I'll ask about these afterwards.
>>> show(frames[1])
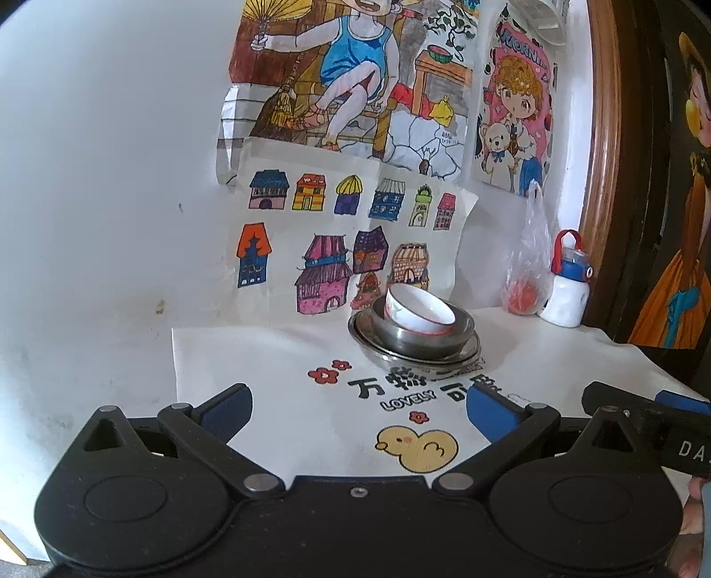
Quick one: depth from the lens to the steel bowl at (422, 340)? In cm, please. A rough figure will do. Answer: 34 cm
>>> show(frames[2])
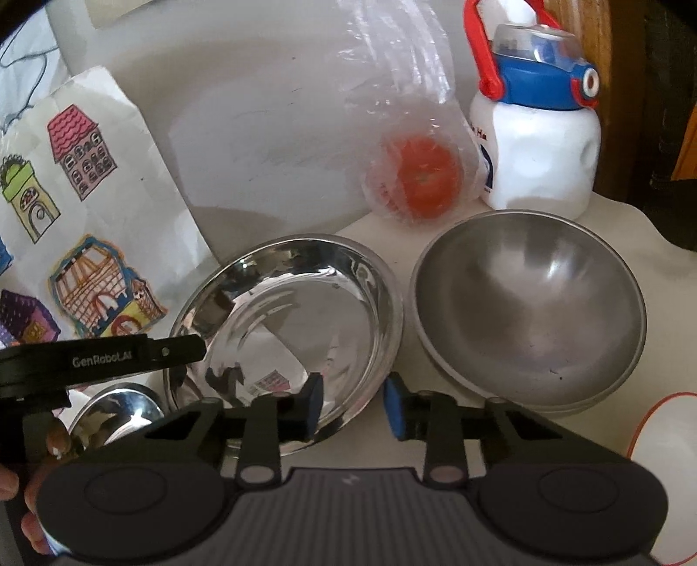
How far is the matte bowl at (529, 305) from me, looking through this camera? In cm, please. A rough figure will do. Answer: 17 cm
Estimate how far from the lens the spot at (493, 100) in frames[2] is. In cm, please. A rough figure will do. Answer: 18 cm
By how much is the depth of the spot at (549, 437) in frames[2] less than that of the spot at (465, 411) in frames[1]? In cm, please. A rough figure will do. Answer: 24 cm
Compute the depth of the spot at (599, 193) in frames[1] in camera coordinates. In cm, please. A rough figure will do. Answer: 56 cm
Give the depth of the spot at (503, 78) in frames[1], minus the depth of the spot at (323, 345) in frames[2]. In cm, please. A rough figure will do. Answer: 27 cm
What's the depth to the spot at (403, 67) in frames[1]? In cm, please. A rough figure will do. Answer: 38 cm
